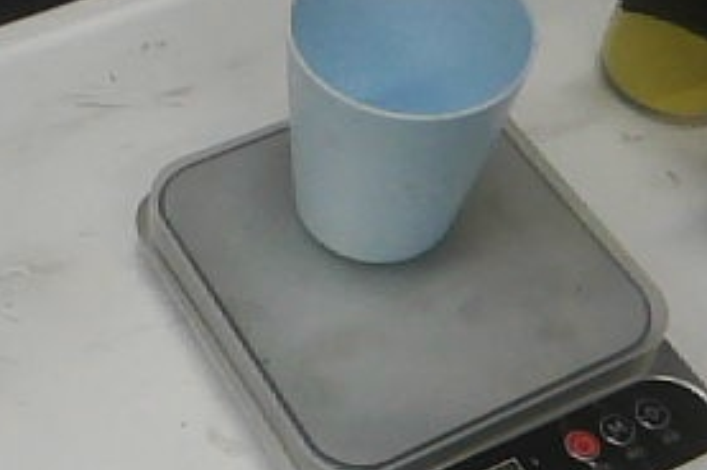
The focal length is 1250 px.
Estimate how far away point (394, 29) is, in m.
0.413
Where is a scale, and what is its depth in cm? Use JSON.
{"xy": [486, 422], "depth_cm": 40.6}
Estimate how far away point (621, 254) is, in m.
0.442
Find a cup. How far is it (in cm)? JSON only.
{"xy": [412, 39], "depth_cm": 41.5}
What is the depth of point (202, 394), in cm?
44.8
